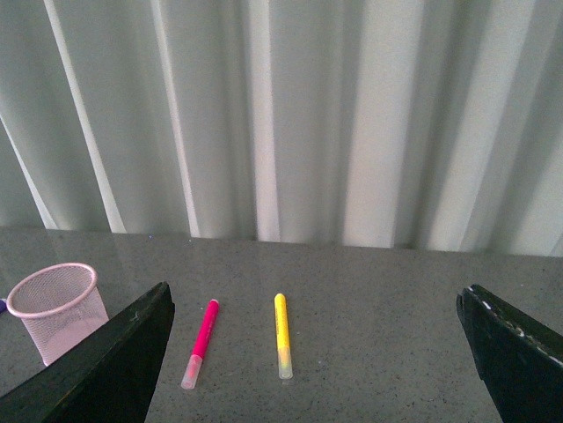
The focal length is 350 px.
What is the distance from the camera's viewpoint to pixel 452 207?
59.4 centimetres

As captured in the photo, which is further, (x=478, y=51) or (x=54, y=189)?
(x=54, y=189)

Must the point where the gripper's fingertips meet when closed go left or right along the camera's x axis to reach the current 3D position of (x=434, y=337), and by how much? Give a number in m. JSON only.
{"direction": "right", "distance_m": 0.189}

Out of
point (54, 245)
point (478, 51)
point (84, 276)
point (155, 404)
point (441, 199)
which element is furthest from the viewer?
point (54, 245)

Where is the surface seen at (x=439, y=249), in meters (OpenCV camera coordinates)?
(0.291, 0.063, 0.644)

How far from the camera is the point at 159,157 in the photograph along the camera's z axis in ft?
2.168

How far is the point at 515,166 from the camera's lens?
58.9cm

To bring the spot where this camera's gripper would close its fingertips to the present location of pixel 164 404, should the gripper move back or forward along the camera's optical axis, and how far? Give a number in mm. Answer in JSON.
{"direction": "forward", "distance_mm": 271}

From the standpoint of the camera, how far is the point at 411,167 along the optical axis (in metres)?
0.588

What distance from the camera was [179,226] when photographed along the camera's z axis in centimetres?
72.2

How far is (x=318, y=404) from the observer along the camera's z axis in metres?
0.371

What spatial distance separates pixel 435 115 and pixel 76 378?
599 millimetres

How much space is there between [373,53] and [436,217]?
30.4 centimetres

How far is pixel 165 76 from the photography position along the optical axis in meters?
0.520

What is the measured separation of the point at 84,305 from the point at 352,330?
12.74 inches

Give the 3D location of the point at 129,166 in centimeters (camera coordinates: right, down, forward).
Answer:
(-27.4, -9.0, 63.0)

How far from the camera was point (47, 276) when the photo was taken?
1.371 feet

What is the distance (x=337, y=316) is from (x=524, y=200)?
0.402 metres

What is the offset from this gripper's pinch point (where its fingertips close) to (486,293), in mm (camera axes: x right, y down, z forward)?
(45, -2, -10)

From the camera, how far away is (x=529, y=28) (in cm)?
44.6

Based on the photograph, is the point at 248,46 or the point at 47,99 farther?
the point at 47,99

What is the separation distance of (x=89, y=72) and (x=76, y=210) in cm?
29.6

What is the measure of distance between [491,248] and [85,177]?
0.799m

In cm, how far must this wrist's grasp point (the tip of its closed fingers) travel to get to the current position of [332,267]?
49.6

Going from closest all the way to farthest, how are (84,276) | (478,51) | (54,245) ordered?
(84,276) → (478,51) → (54,245)

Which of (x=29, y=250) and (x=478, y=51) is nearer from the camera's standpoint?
(x=478, y=51)

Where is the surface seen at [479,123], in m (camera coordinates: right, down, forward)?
(0.292, -0.135, 0.512)
